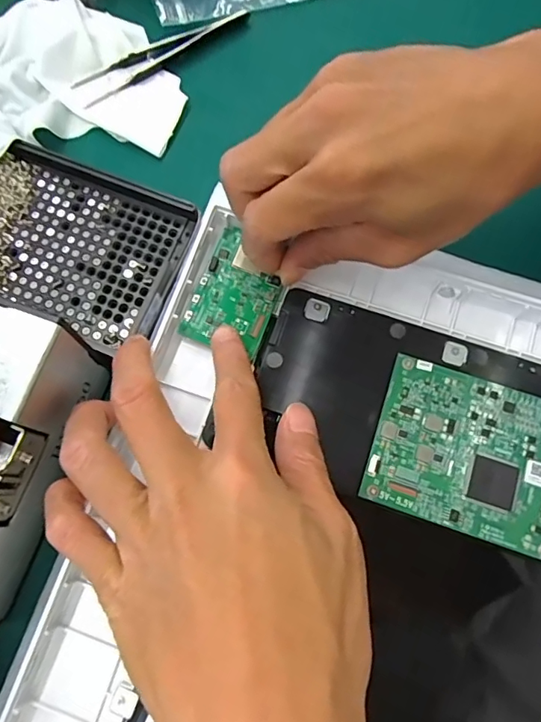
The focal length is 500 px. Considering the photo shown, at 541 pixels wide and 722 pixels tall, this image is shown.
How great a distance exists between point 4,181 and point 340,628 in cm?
26.4

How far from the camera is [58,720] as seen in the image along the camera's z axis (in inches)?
8.00

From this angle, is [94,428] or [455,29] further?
[455,29]

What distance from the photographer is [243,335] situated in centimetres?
24.7

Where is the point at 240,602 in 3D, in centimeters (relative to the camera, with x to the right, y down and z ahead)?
(-0.9, 7.2, 14.8)

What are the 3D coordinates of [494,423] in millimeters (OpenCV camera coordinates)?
(102, 29, 237)

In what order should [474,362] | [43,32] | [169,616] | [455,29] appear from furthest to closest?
[455,29]
[43,32]
[474,362]
[169,616]

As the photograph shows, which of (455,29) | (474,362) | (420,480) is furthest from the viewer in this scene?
(455,29)

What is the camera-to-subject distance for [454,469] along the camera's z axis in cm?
23.0

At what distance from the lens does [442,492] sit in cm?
22.7

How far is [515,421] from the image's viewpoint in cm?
23.8

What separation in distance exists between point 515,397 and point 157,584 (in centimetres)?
17.9

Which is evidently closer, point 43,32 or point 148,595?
point 148,595

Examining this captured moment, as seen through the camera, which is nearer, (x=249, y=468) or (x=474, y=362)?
(x=249, y=468)

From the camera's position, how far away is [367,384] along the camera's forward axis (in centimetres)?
24.2

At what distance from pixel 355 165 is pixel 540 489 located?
0.533 ft

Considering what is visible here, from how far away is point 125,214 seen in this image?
265 mm

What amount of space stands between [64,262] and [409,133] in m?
0.174

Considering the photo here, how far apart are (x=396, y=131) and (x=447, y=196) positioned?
3.0cm

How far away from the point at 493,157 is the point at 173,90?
19.7 cm

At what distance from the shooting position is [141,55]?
0.297 metres

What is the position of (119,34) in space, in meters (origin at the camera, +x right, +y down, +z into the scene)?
(-0.089, -0.193, 0.298)

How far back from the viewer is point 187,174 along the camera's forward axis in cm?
28.9
